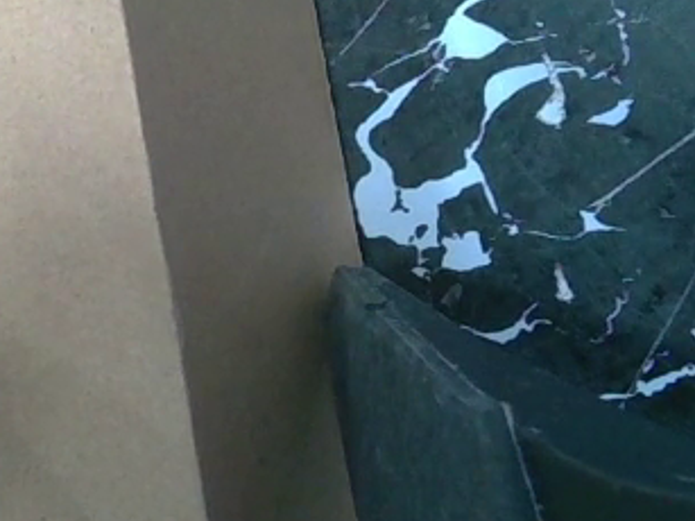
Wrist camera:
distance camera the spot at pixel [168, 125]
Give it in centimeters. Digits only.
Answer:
12.0
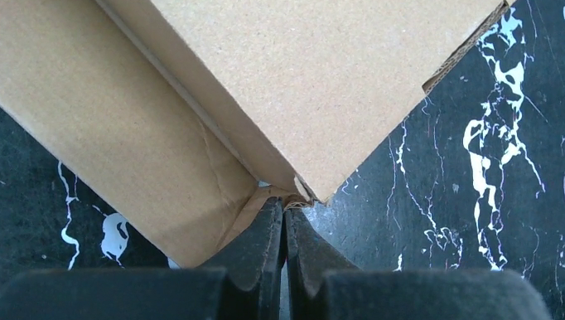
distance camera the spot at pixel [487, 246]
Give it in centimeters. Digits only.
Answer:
24.2
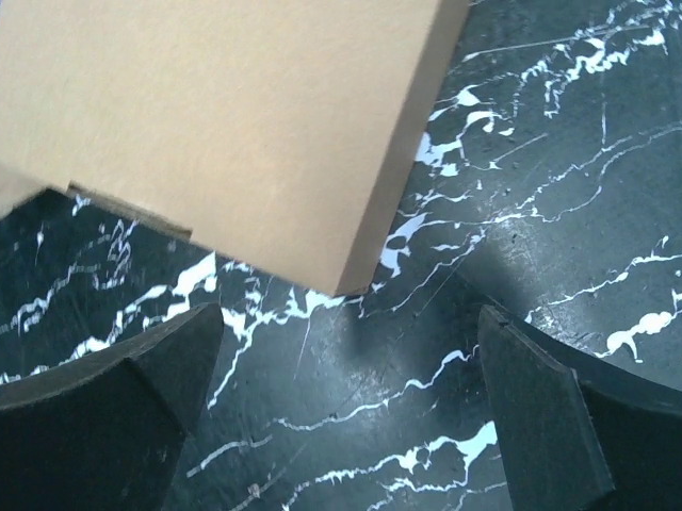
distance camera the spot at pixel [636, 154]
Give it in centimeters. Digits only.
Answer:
19.0
